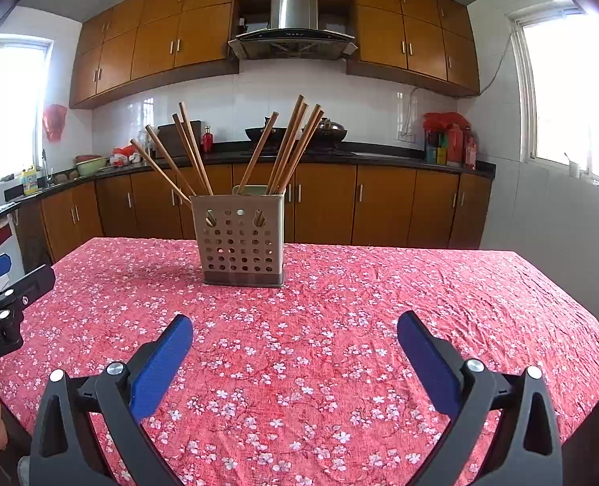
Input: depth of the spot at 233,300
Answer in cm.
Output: 33.9 centimetres.
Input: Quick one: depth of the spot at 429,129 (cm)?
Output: 175.4 centimetres.
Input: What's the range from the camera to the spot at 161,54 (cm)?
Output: 121.2 centimetres.
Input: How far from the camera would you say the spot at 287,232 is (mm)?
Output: 1592 millimetres.
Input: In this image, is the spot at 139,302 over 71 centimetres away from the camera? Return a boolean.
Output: False
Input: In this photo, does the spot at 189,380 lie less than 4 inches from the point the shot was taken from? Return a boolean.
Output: False
